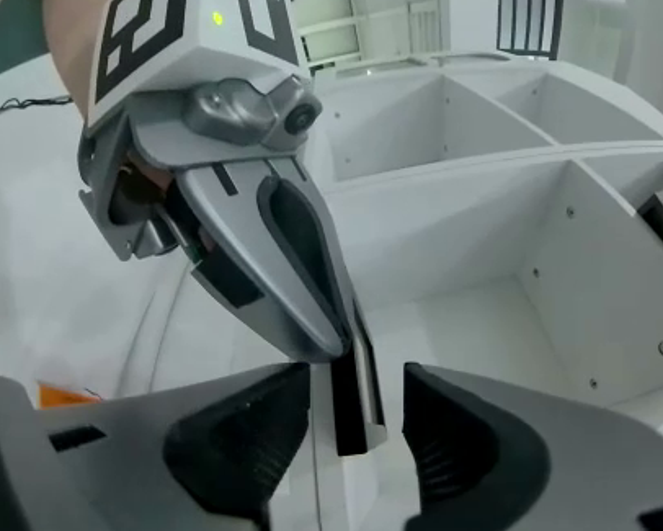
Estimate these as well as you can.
Is the surface at (546, 285) nearer the camera than the surface at (275, 330) is? Return a boolean. false
So how far away from us is the surface at (444, 206) in this picture? 0.27 metres
What is the distance between the surface at (425, 226) and the surface at (268, 133), measured point to point? 0.23 metres
How far into the scene is the surface at (425, 226), counting from the camera? 0.29 metres
For this photo, is the surface at (570, 170) or the surface at (237, 124) closer to the camera? the surface at (237, 124)
how far is it the surface at (444, 206) to the surface at (570, 170) 0.17 metres
Please give distance of the surface at (237, 124) from the surface at (275, 330). 0.11 metres
